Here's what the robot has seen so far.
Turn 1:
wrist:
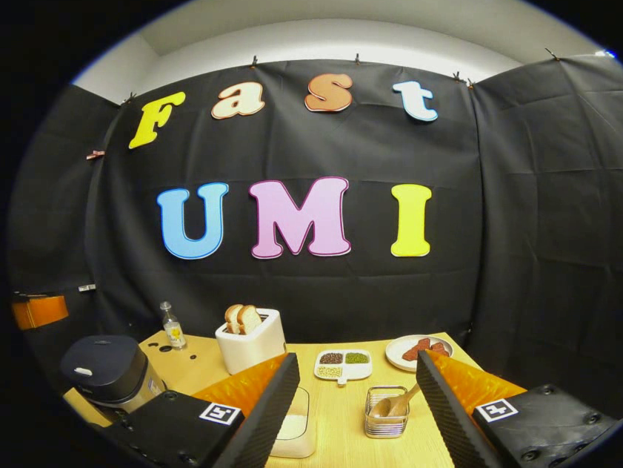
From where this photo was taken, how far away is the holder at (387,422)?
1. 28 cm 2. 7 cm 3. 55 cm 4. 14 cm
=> 1
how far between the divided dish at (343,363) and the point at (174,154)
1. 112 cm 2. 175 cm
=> 1
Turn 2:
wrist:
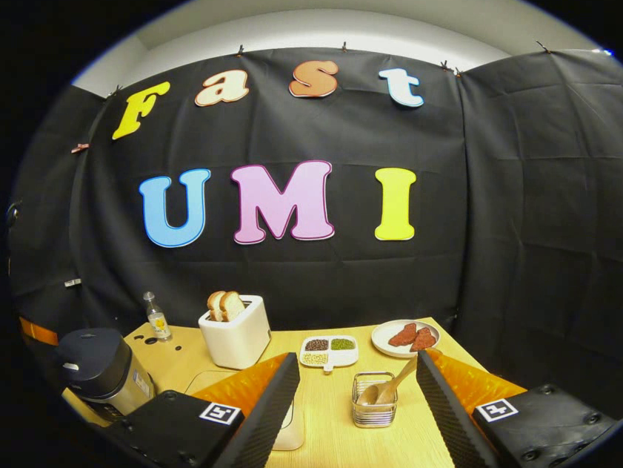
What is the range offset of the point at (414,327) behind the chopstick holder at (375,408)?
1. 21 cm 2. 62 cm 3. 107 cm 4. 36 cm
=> 4
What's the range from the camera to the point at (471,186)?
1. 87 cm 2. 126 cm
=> 1
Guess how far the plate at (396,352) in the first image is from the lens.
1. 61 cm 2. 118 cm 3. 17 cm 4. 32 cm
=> 1
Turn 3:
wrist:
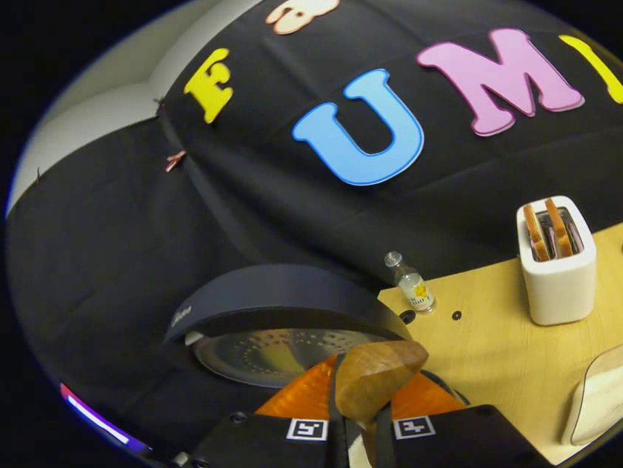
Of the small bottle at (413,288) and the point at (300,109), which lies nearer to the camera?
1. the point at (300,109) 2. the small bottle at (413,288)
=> 2
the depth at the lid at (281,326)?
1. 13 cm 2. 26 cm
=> 1
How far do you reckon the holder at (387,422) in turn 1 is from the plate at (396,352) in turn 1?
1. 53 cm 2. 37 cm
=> 2
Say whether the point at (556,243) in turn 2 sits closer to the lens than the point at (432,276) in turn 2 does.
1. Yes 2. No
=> 1
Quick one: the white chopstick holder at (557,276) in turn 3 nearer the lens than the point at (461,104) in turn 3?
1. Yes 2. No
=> 1
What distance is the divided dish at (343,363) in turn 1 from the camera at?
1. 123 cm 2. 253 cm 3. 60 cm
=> 3
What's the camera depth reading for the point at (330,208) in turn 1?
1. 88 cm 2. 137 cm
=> 1
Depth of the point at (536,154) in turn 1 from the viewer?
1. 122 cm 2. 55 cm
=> 2
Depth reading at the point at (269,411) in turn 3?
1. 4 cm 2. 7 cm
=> 2
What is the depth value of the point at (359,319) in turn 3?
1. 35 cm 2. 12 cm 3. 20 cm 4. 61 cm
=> 2
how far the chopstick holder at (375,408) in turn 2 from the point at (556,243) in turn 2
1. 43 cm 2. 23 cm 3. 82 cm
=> 3
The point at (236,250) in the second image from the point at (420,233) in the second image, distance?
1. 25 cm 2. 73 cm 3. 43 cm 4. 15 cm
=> 2
